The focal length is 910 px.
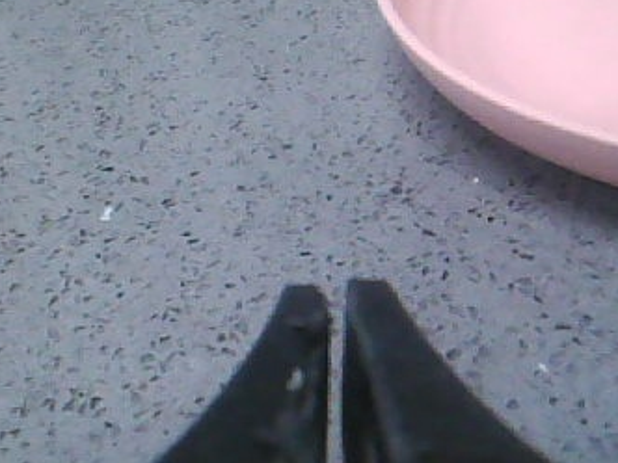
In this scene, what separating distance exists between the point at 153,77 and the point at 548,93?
115 millimetres

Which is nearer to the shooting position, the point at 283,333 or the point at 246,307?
the point at 283,333

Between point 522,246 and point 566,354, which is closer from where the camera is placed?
point 566,354

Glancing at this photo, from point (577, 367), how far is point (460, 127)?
0.081 metres

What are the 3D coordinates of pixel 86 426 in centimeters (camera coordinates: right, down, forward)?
(-4.1, 3.5, 17.5)

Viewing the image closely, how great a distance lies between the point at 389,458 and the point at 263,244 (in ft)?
0.444

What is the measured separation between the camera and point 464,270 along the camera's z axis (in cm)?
19.5

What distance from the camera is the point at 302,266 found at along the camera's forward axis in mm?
201

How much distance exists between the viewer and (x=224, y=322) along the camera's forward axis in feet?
0.628

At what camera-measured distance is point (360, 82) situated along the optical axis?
25.6 cm

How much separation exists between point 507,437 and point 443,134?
160 mm

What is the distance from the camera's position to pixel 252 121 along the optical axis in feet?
0.807

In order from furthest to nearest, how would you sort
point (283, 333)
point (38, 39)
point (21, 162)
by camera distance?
1. point (38, 39)
2. point (21, 162)
3. point (283, 333)

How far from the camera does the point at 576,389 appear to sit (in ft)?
0.554

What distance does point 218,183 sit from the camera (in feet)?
0.745

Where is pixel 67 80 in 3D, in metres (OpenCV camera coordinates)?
(-0.072, -0.045, 0.275)

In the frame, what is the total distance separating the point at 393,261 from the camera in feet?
0.653
